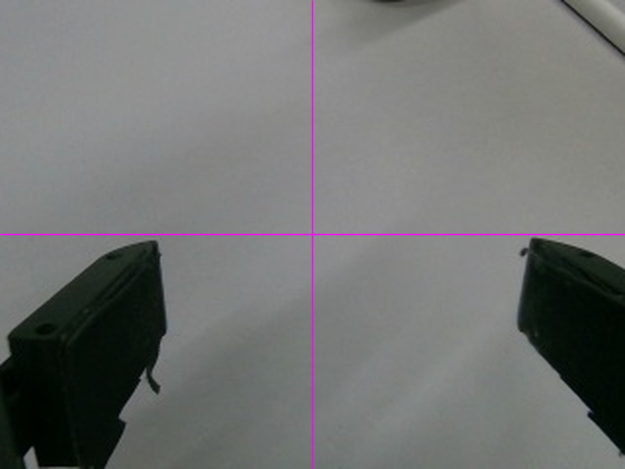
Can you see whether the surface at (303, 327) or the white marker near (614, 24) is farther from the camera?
The white marker near (614, 24).
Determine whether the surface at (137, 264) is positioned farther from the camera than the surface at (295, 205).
No.
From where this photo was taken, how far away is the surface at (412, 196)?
6.6 in.
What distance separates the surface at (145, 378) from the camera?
4.8 in.
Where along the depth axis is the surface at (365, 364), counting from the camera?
5.2 in.
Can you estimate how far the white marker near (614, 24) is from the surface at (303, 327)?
9.5 in.
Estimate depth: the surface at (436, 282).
5.9 in.
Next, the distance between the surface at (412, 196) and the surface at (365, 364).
2.7 in.
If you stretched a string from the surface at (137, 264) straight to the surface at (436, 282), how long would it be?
4.1 in.
